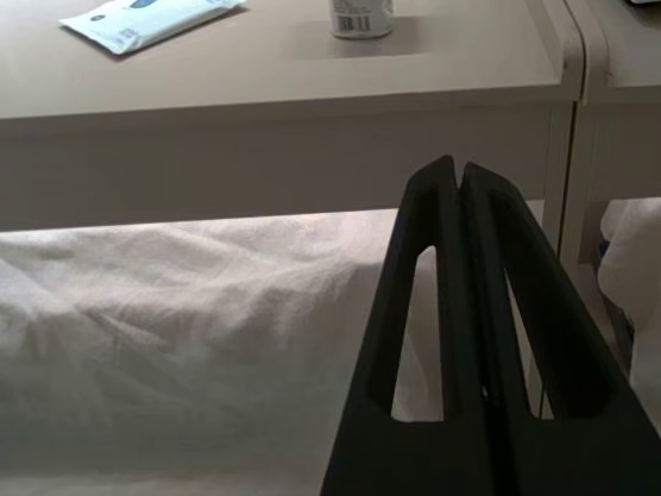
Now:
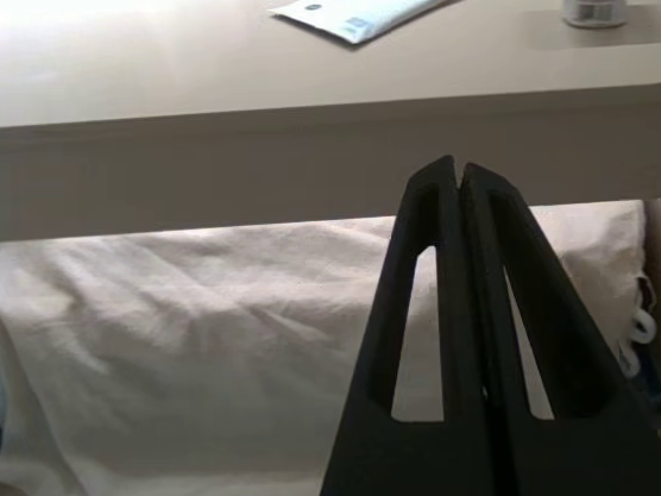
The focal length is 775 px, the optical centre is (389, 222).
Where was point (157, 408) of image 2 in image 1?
[0, 410]
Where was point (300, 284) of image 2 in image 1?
[138, 289]
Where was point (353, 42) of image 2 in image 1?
[118, 52]
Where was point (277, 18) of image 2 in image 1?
[62, 28]
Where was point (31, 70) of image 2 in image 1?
out of view
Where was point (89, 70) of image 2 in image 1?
out of view
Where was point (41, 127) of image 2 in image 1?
out of view
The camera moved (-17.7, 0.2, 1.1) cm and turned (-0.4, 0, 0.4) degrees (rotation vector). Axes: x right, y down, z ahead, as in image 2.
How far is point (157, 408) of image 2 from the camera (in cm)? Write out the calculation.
Same point in image 1: (0, 410)
Lens distortion: small
Without the rotation = (0, 410) rotated by (0.4, 0, -0.4) degrees = (2, 407)
Parallax in x = 2 - 157 = -155 px
Pixels from centre = 2 - 389 = -387 px
Depth = (focal length * move right - pixels from centre * move ahead) / parallax = (775 * (-17.7) - (-387) * 1.1) / (-155) = (-13717.5 - (-425.7)) / (-155) = -13291.8 / (-155) = 85.8 cm
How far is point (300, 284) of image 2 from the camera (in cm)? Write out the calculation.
Same point in image 1: (138, 289)
Lens distortion: small
Without the rotation = (138, 289) rotated by (0.4, 0, -0.4) degrees = (139, 285)
Parallax in x = 139 - 300 = -161 px
Pixels from centre = 139 - 389 = -250 px
Depth = (focal length * move right - pixels from centre * move ahead) / parallax = (775 * (-17.7) - (-250) * 1.1) / (-161) = (-13717.5 - (-275)) / (-161) = -13442.5 / (-161) = 83.5 cm
